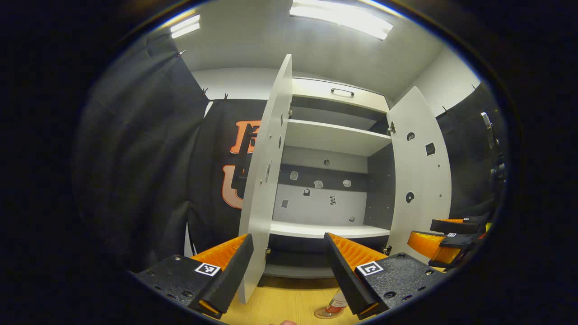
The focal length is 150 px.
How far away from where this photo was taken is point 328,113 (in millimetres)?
675

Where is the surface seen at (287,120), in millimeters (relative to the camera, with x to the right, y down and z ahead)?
(0, -194, 546)

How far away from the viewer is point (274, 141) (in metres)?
0.333

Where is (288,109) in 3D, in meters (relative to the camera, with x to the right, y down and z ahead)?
(0.003, -0.238, 0.517)

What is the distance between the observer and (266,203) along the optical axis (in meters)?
0.325

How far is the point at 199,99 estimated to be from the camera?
883 mm

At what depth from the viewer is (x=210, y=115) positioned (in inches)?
39.65

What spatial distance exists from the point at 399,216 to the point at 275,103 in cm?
57.1

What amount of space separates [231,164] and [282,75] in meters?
0.759

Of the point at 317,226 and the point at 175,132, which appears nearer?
the point at 317,226

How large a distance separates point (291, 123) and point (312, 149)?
27.5 centimetres

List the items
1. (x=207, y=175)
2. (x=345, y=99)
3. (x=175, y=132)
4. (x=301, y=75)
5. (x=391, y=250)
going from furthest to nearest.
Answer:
(x=301, y=75) → (x=207, y=175) → (x=175, y=132) → (x=345, y=99) → (x=391, y=250)

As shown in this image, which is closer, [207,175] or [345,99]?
[345,99]

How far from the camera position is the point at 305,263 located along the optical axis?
50.8 centimetres

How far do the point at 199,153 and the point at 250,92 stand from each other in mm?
1261

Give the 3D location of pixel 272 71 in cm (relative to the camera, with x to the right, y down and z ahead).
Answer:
(-24.2, -161.1, 177.9)

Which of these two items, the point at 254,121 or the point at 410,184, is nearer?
the point at 410,184

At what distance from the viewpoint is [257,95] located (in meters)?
1.659

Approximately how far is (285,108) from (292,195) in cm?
48.9

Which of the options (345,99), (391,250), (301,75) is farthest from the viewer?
(301,75)

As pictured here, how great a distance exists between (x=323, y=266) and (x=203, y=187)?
89.6cm

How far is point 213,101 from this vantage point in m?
1.063

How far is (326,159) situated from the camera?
30.24 inches
